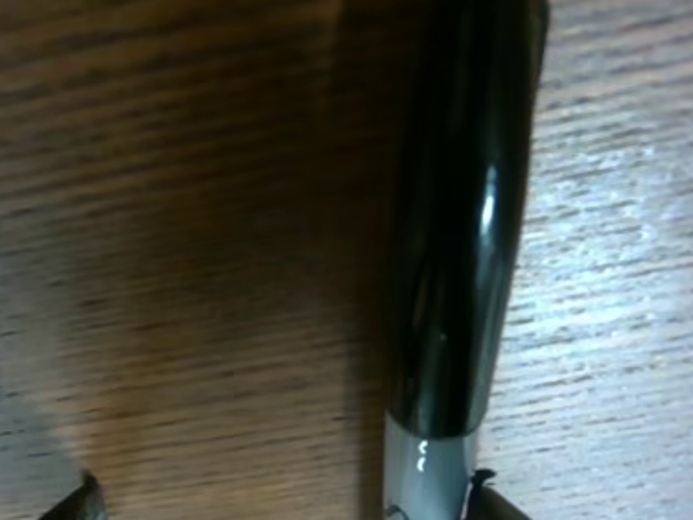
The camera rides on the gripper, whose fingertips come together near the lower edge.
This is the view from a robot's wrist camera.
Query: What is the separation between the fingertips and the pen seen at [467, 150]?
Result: 0.063m.
